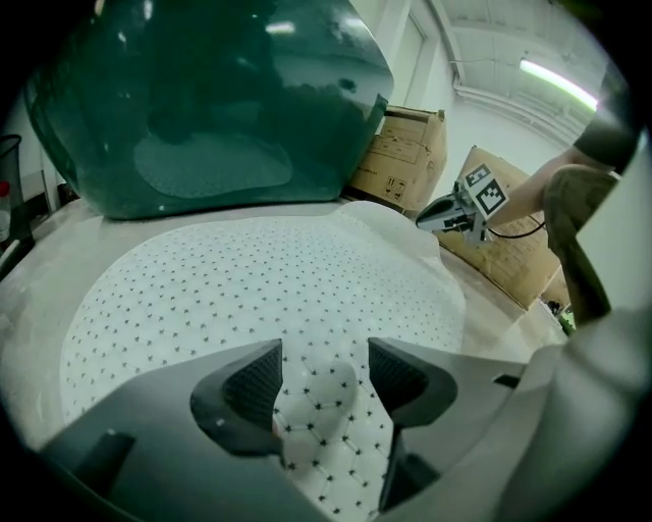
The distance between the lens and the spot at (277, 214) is 13 inches.
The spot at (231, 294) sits 5 inches from the camera.
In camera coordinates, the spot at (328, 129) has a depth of 13 inches.
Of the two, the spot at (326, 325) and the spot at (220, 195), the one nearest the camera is the spot at (326, 325).
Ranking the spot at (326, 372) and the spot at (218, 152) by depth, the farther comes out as the spot at (218, 152).
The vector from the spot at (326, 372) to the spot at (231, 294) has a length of 4 inches.
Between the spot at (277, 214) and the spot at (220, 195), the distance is 5 inches.
